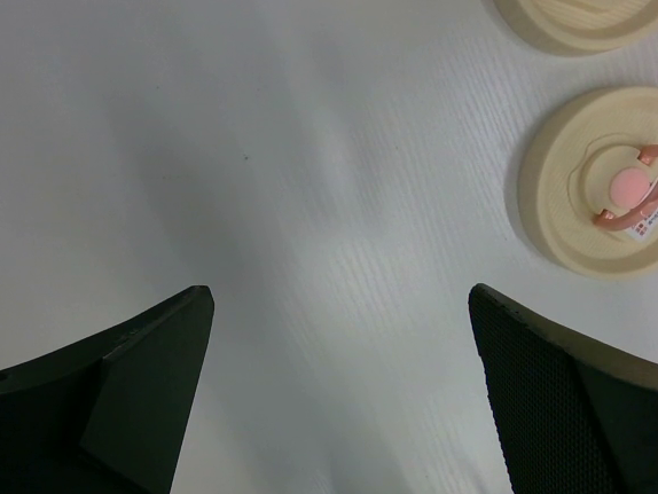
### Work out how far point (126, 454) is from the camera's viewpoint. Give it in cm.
Around 9.4 centimetres.

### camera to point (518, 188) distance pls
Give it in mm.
Maybe 268 millimetres.

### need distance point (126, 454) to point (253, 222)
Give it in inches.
Straight line: 6.9 inches.

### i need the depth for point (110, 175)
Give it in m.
0.246 metres or so.

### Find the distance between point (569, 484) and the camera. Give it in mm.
It's roughly 85 millimetres from the lens.

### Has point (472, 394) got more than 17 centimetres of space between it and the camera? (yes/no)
Yes

